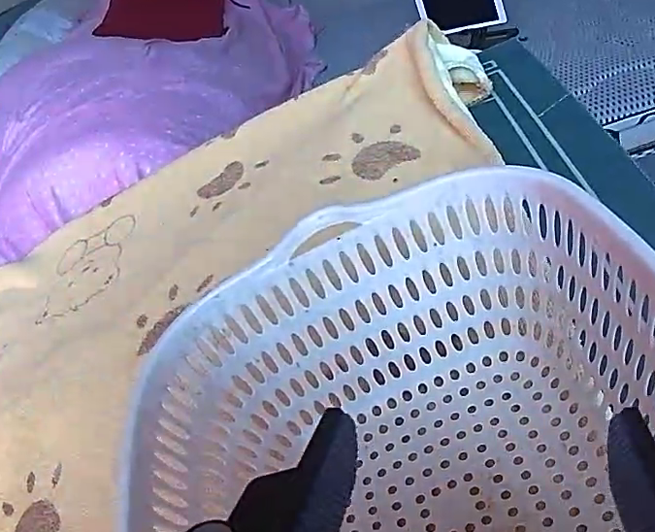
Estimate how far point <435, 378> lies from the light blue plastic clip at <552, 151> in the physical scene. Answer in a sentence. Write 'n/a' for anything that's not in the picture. n/a
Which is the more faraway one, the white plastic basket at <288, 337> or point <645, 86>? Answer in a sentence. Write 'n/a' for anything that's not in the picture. Comparing the white plastic basket at <288, 337> with point <645, 86>, the object at greater depth is point <645, 86>.
